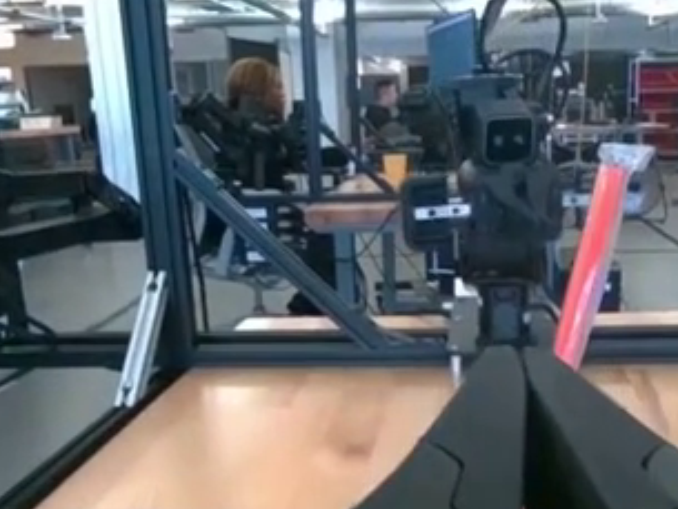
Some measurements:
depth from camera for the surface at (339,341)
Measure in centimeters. 85 cm or so.
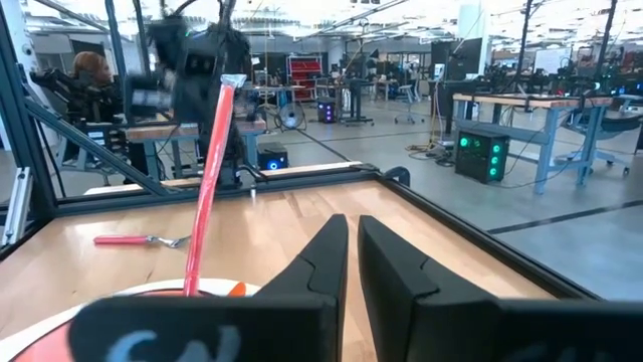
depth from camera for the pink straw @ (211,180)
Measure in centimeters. 17 cm or so.
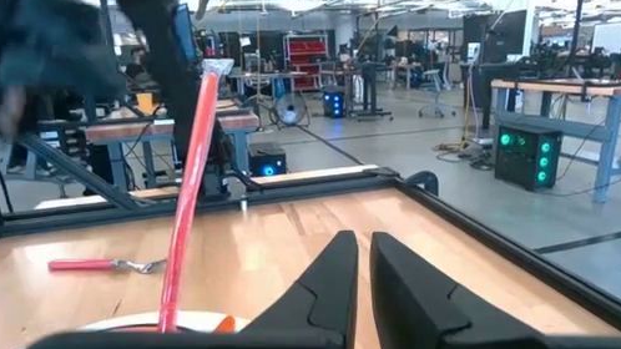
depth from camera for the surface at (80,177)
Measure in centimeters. 73 cm or so.
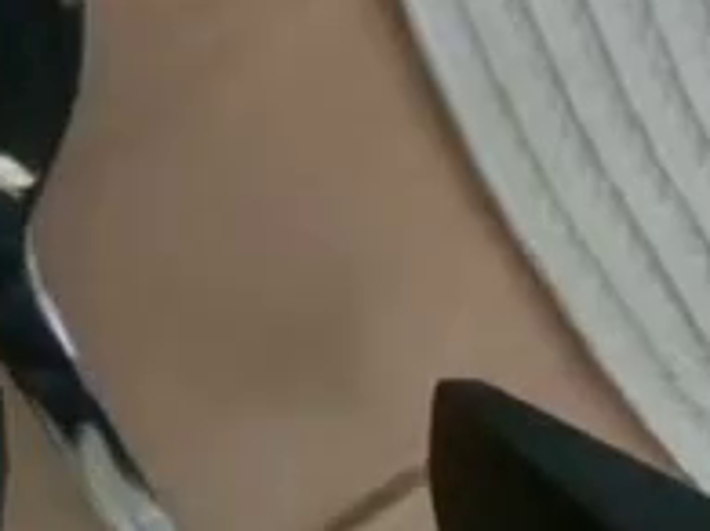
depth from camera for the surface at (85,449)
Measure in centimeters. 11 cm or so.
